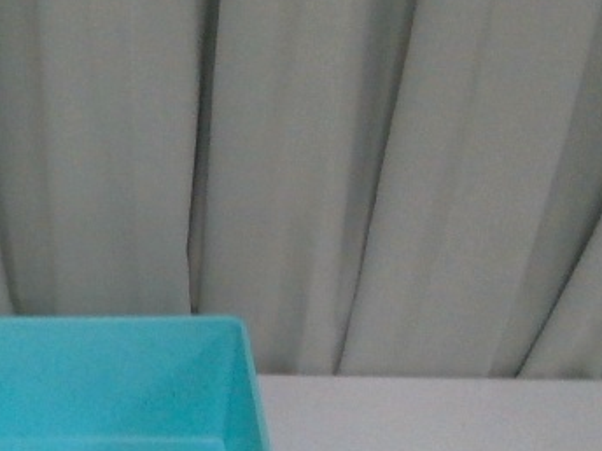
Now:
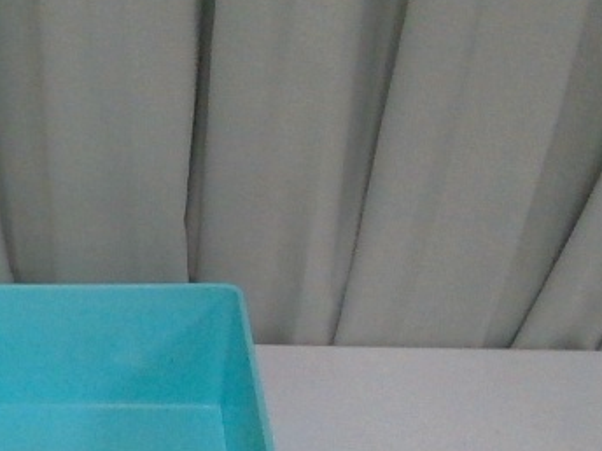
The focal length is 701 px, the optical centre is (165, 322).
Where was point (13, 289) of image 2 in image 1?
[13, 322]
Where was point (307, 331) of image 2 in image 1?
[310, 361]
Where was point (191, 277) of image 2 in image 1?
[193, 308]
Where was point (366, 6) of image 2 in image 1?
[368, 37]
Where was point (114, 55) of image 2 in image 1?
[115, 87]
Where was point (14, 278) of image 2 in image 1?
[15, 310]
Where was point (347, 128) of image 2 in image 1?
[350, 159]
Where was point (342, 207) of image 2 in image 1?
[345, 237]
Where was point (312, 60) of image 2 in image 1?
[314, 91]
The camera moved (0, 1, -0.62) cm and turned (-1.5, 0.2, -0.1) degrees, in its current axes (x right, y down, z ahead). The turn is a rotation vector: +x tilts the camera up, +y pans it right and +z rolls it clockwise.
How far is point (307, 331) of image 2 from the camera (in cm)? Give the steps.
Match in image 1: (310, 361)
Lens distortion: small
Without the rotation = (310, 361) rotated by (1.5, -0.2, 0.1) degrees = (307, 343)
Shift in y = 343 − 331 = 12 px
Pixels from centre = 343 − 322 = 21 px
Depth = (focal length × move down − pixels from centre × move ahead) / shift = (701 × 1 − 21 × (-0.62)) / 12 = (701 − (-13.02)) / 12 = 714.02 / 12 = 59.5 cm
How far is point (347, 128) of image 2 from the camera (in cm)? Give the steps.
Match in image 1: (350, 159)
Lens distortion: small
Without the rotation = (350, 159) rotated by (1.5, -0.2, 0.1) degrees = (349, 140)
Shift in y = 140 − 128 = 12 px
Pixels from centre = 140 − 322 = -182 px
Depth = (focal length × move down − pixels from centre × move ahead) / shift = (701 × 1 − (-182) × (-0.62)) / 12 = (701 − 112.84) / 12 = 588.16 / 12 = 49.0 cm
